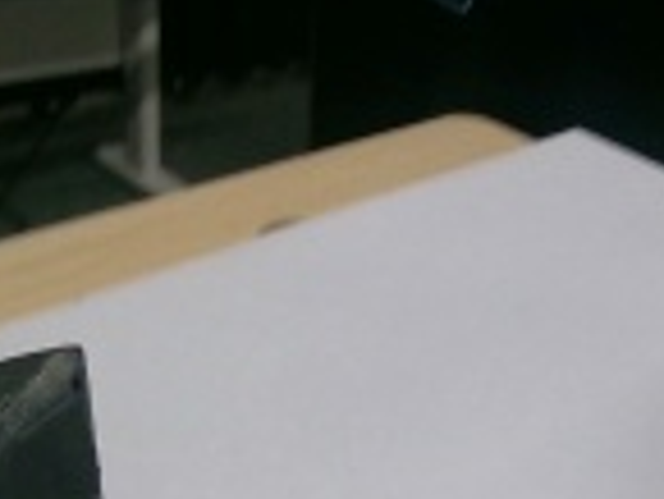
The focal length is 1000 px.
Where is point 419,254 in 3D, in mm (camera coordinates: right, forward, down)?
(48, 533, 3)

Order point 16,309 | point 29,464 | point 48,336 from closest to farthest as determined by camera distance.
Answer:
point 29,464 → point 48,336 → point 16,309

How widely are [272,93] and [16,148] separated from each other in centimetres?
66.8

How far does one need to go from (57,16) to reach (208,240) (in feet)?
4.93

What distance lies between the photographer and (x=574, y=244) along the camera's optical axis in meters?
0.56

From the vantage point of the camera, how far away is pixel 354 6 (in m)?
1.69

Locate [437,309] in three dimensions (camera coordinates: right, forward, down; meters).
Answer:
(0.053, 0.487, 0.029)

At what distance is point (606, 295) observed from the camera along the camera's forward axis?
511mm

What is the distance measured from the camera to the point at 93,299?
47.4 cm

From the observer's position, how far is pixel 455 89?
1495 mm

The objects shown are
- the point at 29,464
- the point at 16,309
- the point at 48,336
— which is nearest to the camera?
the point at 29,464

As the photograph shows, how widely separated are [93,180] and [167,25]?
1.673 ft

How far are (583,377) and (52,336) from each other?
9.20 inches

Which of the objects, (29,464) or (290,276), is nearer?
(29,464)

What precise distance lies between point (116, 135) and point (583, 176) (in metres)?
1.77

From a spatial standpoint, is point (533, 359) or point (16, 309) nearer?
point (533, 359)

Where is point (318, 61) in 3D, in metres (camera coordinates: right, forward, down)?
(-0.016, 1.833, -0.334)

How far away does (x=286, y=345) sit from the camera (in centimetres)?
45.3

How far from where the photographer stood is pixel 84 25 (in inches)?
78.37

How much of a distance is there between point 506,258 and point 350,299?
9.8 cm

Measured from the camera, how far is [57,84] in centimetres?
233.5

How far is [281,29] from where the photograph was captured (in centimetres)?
264.9

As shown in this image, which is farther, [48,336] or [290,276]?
[290,276]
